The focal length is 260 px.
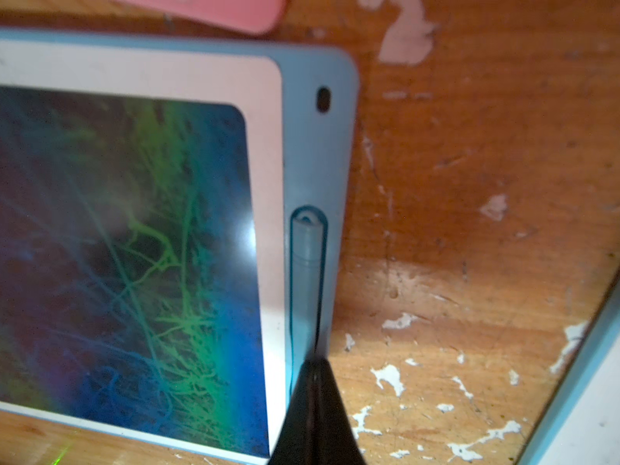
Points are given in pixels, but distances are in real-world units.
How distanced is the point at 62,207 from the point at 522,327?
5.78 inches

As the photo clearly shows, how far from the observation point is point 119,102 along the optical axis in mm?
63

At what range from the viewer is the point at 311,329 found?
89 millimetres

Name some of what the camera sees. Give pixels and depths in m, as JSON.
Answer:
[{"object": "stylus", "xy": [307, 257], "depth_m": 0.077}]

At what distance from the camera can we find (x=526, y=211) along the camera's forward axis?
0.208 feet

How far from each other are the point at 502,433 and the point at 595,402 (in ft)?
0.119

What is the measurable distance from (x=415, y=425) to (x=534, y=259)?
0.088 meters

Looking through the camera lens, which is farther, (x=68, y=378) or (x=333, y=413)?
(x=68, y=378)

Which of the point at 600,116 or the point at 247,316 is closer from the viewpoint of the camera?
the point at 600,116

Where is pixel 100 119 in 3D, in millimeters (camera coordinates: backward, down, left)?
(-66, -26, 52)

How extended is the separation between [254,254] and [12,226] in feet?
0.273

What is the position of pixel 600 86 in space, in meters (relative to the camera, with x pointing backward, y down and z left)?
(-0.050, -0.027, -0.058)

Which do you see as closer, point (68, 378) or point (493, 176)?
point (493, 176)

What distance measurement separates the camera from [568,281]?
2.76 inches

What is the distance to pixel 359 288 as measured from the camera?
3.32 inches

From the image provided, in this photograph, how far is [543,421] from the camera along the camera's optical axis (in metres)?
0.098

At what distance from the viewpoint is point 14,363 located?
14.0 cm

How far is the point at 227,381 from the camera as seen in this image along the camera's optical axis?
0.377 ft
